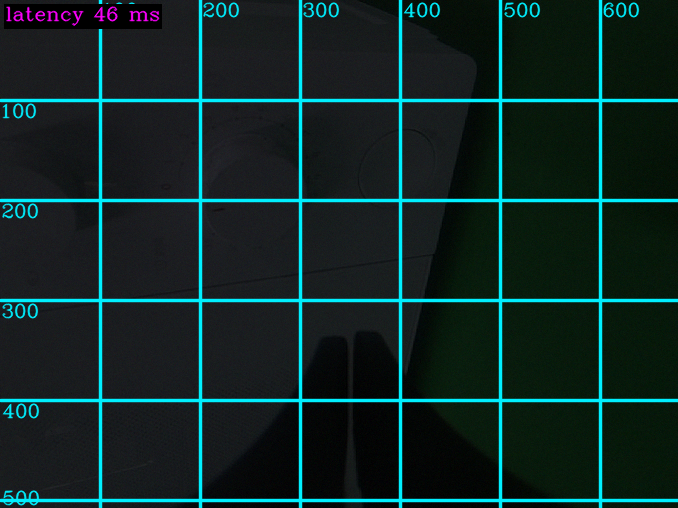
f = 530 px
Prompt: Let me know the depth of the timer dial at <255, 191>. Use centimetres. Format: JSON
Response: {"estimate_cm": 17.7}

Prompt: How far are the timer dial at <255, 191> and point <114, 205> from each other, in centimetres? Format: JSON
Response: {"estimate_cm": 4.9}

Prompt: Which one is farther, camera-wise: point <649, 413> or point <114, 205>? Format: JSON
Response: {"estimate": "point <114, 205>"}

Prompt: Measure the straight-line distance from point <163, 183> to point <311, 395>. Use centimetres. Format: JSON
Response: {"estimate_cm": 11.7}

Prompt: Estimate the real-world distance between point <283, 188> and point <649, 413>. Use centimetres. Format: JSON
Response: {"estimate_cm": 13.1}

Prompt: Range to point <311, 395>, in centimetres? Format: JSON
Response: {"estimate_cm": 8.9}

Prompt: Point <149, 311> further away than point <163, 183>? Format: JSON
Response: {"estimate": true}

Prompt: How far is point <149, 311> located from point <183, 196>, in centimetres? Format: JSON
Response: {"estimate_cm": 5.4}

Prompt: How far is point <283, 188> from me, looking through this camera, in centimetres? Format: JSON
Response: {"estimate_cm": 18.0}

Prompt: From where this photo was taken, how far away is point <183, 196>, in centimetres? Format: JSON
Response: {"estimate_cm": 18.6}

